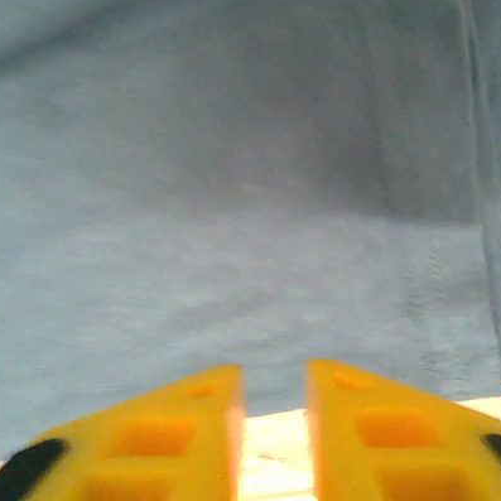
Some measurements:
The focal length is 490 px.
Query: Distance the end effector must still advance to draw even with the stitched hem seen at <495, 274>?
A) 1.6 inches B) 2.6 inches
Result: A)
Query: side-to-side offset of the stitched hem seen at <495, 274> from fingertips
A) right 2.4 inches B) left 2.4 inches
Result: A)
